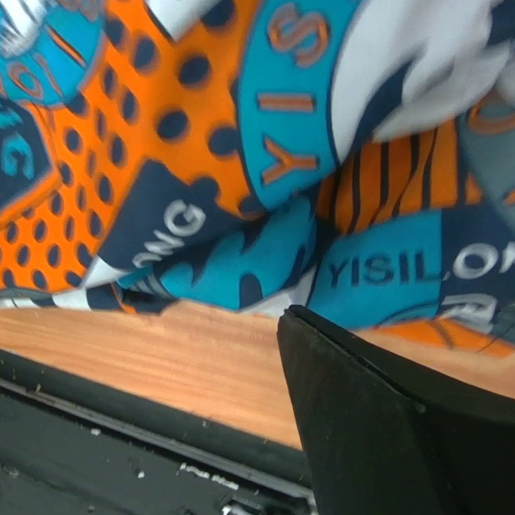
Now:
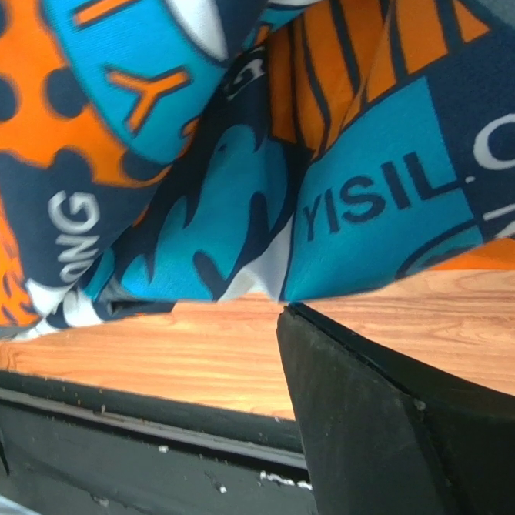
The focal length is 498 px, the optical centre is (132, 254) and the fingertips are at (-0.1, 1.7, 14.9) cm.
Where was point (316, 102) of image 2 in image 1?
[352, 202]
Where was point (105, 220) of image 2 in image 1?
[201, 233]
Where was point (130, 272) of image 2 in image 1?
[172, 273]
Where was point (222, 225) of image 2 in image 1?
[273, 260]
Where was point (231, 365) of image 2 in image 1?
[188, 371]
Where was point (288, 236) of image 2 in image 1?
[311, 279]
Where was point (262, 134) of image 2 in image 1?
[313, 209]
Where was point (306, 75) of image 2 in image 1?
[351, 183]
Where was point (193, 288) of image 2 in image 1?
[227, 297]
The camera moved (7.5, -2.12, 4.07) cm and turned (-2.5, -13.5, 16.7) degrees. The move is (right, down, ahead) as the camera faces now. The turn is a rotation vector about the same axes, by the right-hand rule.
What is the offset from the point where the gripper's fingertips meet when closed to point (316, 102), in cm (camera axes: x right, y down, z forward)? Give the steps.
Same point in image 1: (352, 202)
Lens distortion: small
Corrected for the turn = (352, 202) rotated by (2.5, 13.5, -16.7) degrees = (480, 82)
Disparity in x = 480 - 316 = 164 px
Pixels from centre = 480 - 132 = 348 px
Depth = (focal length * move right - pixels from centre * move ahead) / disparity = (498 * 7.5 - 348 * 4.07) / 164 = (3735 - 1416.36) / 164 = 2318.64 / 164 = 14.1 cm
Right of the camera = (x - centre x) * depth / focal length = (316 - 132) * 14.1 / 498 = 5.2 cm
Down from the camera = (y - centre y) * depth / focal length = (102 - 254) * 14.1 / 498 = -4.3 cm
Offset = (right, down, depth) - fingertips = (5.2, -4.3, 14.1) - (-0.1, 1.7, 14.9) = (5.3, -6.0, -0.8) cm
Between the fingers? no
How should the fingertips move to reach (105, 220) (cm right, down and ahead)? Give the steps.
Same point in image 1: (201, 233)
Lens distortion: small
Corrected for the turn = (201, 233) rotated by (2.5, 13.5, -16.7) degrees = (313, 171)
Disparity in x = 313 - 105 = 208 px
Pixels from centre = 313 - 132 = 181 px
Depth = (focal length * move right - pixels from centre * move ahead) / disparity = (498 * 7.5 - 181 * 4.07) / 208 = (3735 - 736.67) / 208 = 2998.33 / 208 = 14.4 cm
Right of the camera = (x - centre x) * depth / focal length = (105 - 132) * 14.4 / 498 = -0.8 cm
Down from the camera = (y - centre y) * depth / focal length = (220 - 254) * 14.4 / 498 = -1.0 cm
Offset = (right, down, depth) - fingertips = (-0.8, -1.0, 14.4) - (-0.1, 1.7, 14.9) = (-0.7, -2.7, -0.5) cm
Between the fingers? no
